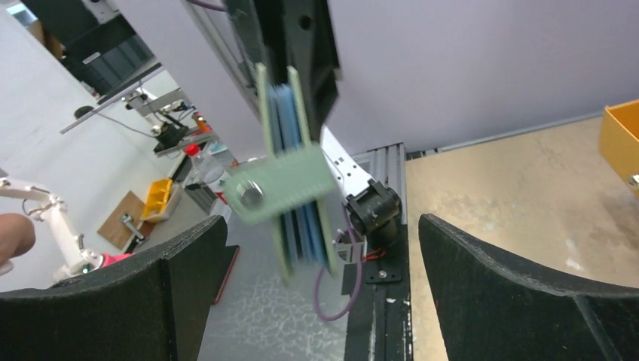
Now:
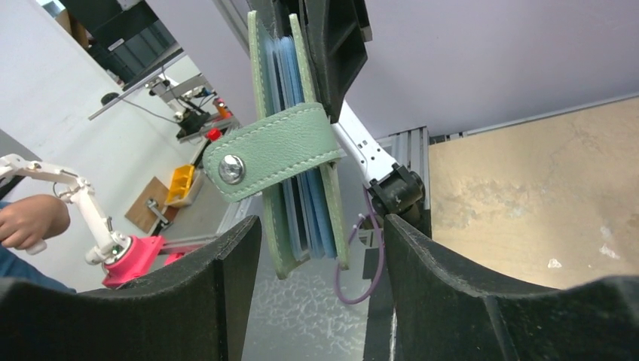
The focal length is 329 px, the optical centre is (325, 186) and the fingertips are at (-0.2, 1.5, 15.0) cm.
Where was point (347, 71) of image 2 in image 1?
[323, 105]
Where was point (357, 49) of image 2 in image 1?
[331, 87]
